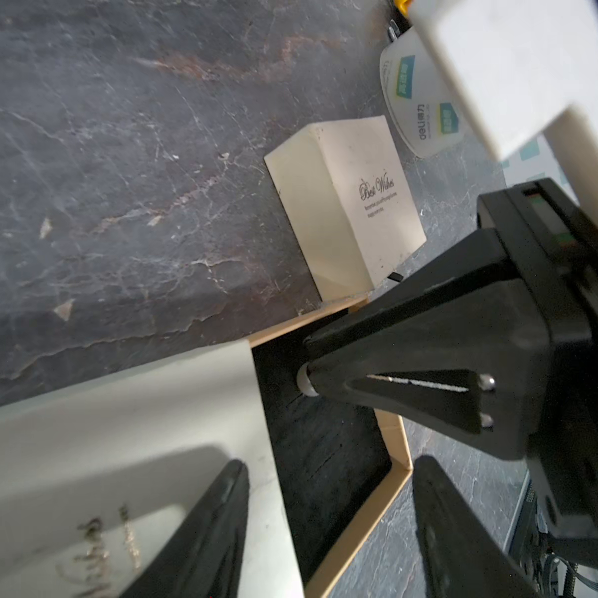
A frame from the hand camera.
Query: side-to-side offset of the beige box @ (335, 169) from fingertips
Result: right by 0.4 centimeters
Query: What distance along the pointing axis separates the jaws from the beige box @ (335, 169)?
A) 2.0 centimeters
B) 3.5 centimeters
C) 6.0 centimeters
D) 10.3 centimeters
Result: D)
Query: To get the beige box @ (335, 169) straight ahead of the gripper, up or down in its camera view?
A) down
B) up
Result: B)
